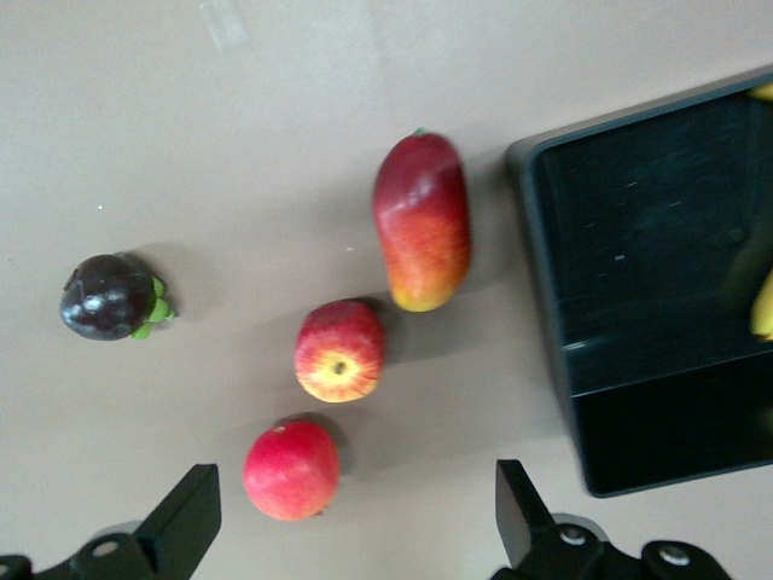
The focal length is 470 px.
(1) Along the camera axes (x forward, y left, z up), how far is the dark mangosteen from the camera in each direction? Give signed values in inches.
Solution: [12.7, 7.6, -0.1]
